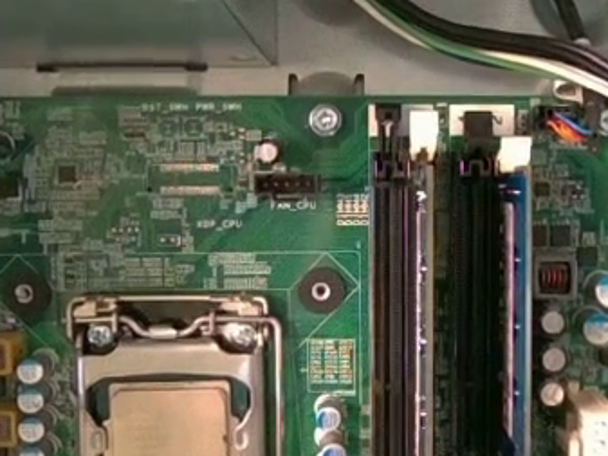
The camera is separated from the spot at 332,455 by 0.180m.
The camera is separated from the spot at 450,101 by 0.173m.
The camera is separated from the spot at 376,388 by 0.181m.
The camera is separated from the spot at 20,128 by 0.188m.
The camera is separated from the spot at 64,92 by 0.190m.
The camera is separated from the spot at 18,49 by 0.172m.
